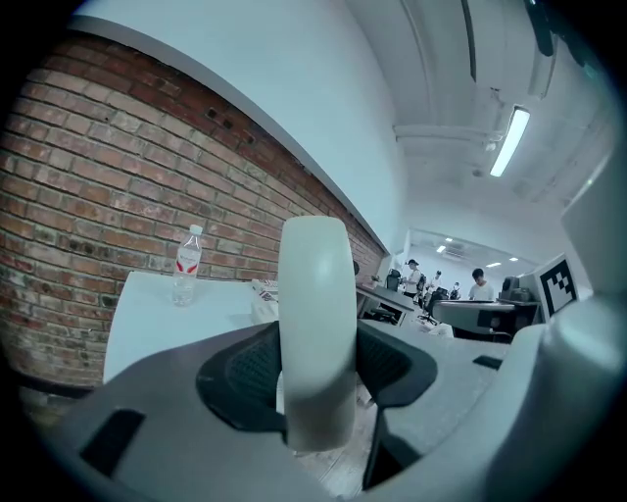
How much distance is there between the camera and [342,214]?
124.4 centimetres

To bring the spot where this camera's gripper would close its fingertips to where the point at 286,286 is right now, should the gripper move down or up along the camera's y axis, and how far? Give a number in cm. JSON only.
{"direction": "up", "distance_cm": 3.3}

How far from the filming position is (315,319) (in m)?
0.075

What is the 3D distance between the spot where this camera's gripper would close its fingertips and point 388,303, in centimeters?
179.8

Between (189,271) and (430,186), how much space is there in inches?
154.00

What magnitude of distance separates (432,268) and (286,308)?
5852 millimetres

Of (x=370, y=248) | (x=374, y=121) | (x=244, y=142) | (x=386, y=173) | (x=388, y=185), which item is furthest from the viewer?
(x=370, y=248)

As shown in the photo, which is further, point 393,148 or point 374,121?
point 393,148

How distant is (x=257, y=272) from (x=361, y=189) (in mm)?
971

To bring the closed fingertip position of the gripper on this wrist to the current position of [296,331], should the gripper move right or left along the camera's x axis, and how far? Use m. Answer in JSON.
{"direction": "left", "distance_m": 0.018}

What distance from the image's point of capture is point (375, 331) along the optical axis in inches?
2.73

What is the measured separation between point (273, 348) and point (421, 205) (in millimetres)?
3606

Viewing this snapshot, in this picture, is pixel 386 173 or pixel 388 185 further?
pixel 388 185

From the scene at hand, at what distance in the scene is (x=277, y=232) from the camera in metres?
0.786

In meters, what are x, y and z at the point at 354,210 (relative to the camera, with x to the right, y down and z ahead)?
(0.326, -0.333, 1.177)

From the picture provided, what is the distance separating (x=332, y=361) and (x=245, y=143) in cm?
74.5

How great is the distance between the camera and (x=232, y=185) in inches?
21.15

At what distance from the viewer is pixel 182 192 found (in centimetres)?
40.2

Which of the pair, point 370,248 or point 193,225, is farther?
point 370,248

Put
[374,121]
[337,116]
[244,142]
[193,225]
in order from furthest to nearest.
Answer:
[374,121] > [337,116] > [244,142] > [193,225]

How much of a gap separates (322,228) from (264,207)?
66.1 cm

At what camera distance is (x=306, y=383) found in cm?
6.9

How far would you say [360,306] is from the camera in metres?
2.594

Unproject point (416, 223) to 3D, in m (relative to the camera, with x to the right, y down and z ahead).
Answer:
(2.112, -0.570, 2.684)

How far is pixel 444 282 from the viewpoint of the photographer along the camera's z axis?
3.929 metres

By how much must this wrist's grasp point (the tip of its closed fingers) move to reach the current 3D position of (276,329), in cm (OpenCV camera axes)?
(-2.9, -0.8, -3.3)

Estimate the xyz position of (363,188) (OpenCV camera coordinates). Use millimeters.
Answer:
(411, -516, 1148)
